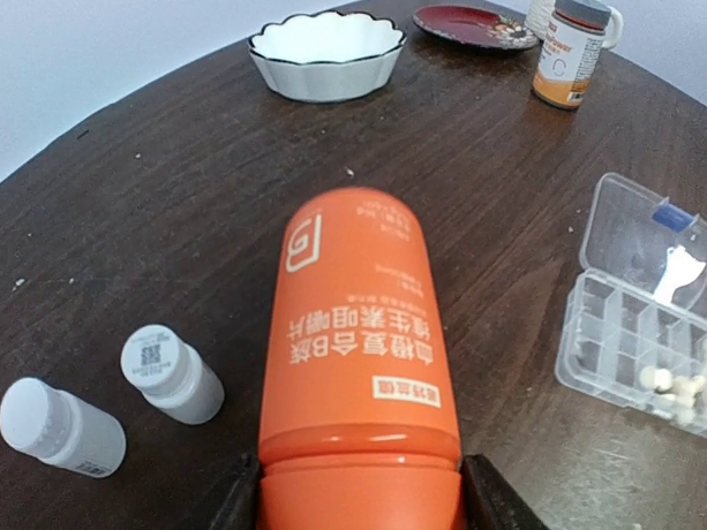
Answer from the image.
The camera is separated from the orange bottle at [353, 335] by 3.5 inches.
The estimated depth of the spot at pixel [550, 194] from the camera is 9.7 inches.
The spot at pixel [190, 436] is at a depth of 6.1 inches.
The spot at pixel [93, 103] sits 13.7 inches from the camera.
Seen from the camera, of the spot at pixel [611, 507] and the spot at pixel [254, 188] the further one is the spot at pixel [254, 188].
distance from the orange bottle at [353, 335] to the spot at pixel [190, 436] is roughly 4.7 inches
The spot at pixel [157, 462] appears at a camera distance of 5.8 inches.
The Euclidean distance from the spot at pixel [254, 188] to the spot at pixel [95, 88] measures 11.1 inches.
